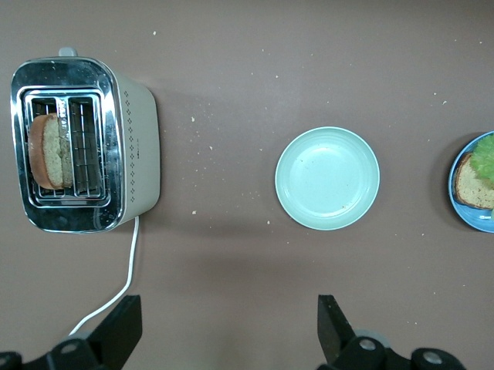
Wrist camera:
Without moving the gripper, would the toaster need to be moved left to get in line with it? Return a boolean.
Answer: false
To line up with the bread slice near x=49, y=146, does the gripper go right or left?
Answer: left
